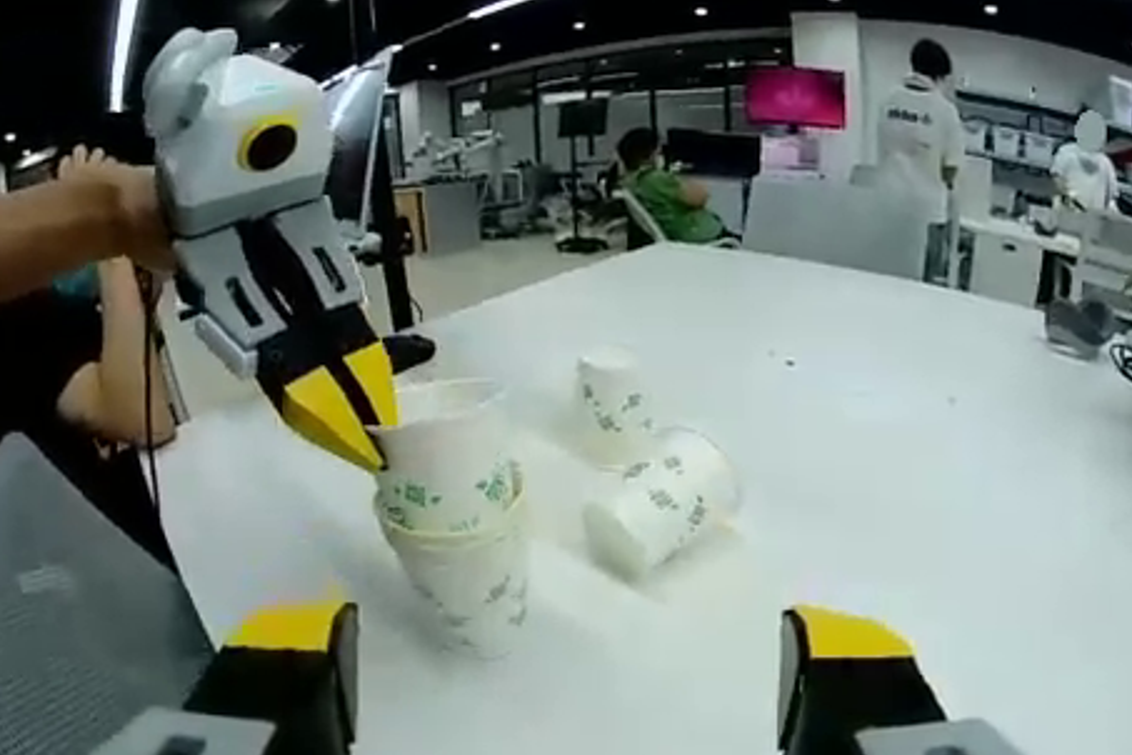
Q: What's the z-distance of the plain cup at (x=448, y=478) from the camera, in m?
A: ~0.205 m
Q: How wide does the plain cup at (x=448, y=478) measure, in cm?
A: ~5.1 cm
